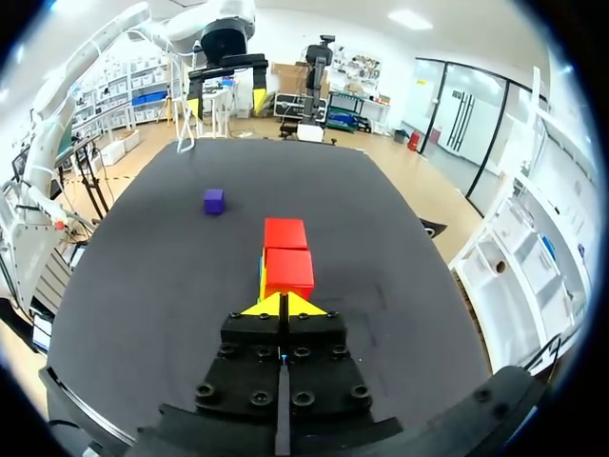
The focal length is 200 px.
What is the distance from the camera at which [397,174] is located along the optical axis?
249.5 cm

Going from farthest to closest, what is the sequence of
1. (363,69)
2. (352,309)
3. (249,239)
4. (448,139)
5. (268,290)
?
(363,69) > (448,139) > (249,239) > (352,309) > (268,290)

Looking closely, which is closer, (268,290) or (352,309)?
(268,290)

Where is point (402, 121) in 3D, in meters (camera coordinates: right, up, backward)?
(2.781, 2.514, -4.010)

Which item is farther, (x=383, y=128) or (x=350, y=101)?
(x=383, y=128)

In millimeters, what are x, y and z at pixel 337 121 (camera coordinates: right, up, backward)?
(919, 2022, -3617)

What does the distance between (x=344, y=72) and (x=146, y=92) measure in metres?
4.38

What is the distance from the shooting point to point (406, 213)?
404 millimetres

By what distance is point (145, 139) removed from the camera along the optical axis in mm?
2517

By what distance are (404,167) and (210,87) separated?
3090 mm

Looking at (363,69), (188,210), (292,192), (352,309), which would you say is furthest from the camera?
(363,69)

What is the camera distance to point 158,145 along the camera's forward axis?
7.654ft

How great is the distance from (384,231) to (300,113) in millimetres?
3447

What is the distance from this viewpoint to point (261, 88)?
0.836 ft

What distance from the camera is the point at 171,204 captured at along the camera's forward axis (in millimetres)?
331

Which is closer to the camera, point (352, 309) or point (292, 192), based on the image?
point (352, 309)

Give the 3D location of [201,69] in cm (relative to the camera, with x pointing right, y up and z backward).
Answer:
(-15.2, 25.6, -24.1)

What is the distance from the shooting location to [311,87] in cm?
201.4

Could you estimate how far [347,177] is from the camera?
19.09 inches

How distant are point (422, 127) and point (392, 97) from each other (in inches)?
38.83

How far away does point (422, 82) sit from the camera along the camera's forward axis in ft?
9.74

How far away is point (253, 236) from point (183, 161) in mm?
328

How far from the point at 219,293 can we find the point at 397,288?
24.6 cm
